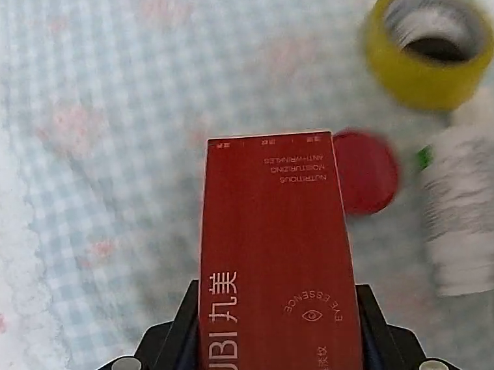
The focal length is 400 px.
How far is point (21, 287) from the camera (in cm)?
23.7
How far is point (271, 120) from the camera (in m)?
0.278
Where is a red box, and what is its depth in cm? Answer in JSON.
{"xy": [281, 308], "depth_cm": 9.0}
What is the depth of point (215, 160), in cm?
11.6
